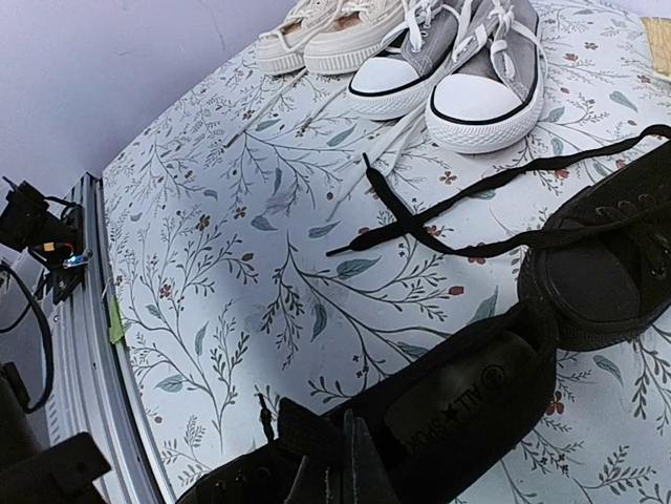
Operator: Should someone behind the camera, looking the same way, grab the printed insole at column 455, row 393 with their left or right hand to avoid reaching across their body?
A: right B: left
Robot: A
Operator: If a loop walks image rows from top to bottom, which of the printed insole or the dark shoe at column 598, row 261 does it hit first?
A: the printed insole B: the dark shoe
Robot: B
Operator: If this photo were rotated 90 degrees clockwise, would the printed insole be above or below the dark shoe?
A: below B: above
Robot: B
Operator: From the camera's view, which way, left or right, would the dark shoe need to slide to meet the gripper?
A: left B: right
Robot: A
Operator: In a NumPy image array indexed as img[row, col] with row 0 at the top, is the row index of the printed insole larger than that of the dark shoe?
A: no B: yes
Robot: B
